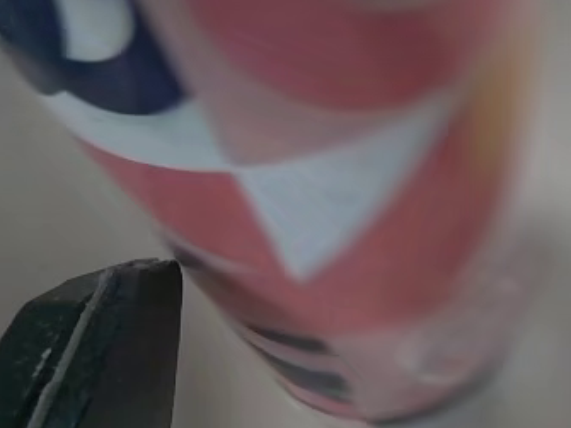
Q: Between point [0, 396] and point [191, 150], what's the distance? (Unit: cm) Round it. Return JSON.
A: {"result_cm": 3}
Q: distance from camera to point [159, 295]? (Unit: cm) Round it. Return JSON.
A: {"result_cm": 8}
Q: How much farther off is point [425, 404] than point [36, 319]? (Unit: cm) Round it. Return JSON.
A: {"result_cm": 7}
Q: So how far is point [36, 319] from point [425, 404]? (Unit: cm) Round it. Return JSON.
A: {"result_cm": 9}
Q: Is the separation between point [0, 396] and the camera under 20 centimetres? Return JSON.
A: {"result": true}
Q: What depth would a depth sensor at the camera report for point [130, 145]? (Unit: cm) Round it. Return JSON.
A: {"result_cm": 7}
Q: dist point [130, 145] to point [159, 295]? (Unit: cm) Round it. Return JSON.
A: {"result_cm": 2}
